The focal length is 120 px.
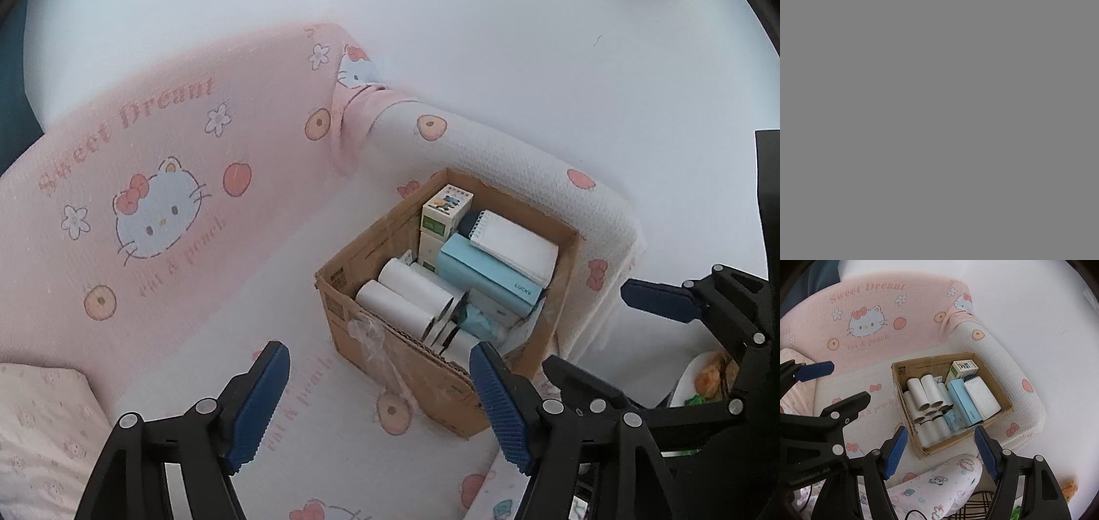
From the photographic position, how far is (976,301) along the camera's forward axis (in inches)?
21.39

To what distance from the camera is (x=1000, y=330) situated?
51.3 centimetres

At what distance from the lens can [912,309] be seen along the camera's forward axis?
46.7 cm

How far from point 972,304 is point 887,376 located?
2.064 feet

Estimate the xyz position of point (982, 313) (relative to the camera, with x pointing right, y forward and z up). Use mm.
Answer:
(239, 552, 453)

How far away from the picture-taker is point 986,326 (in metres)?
0.566

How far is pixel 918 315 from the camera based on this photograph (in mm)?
507

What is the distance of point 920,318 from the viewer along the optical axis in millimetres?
524

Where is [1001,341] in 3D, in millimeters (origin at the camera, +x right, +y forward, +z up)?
(318, 536, 268)

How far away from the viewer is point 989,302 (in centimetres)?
48.1

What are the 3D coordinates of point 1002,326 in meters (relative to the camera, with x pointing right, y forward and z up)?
(0.317, 0.493, 0.344)

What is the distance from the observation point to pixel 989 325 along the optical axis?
1.799ft

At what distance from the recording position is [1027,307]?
1.109ft
